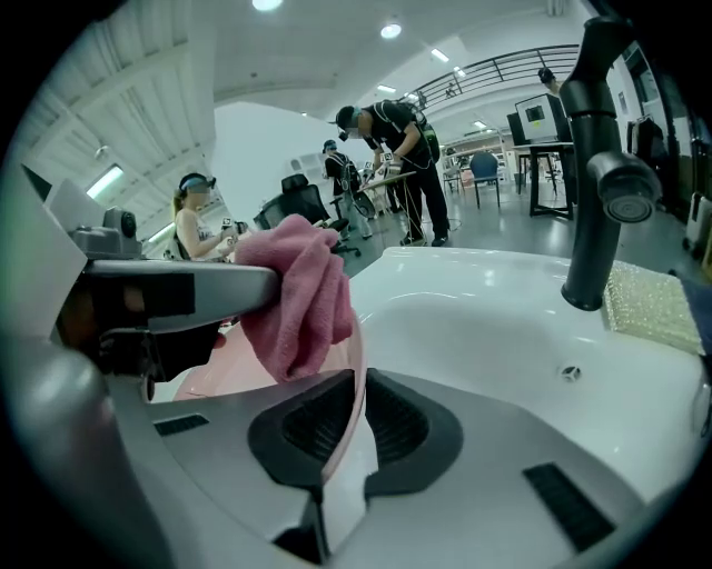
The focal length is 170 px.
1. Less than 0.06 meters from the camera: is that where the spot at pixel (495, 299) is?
No
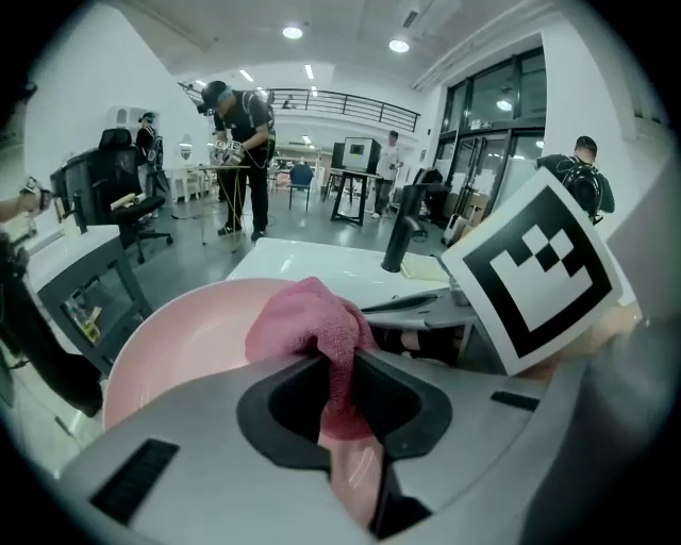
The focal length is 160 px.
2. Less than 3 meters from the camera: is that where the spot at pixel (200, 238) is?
Yes
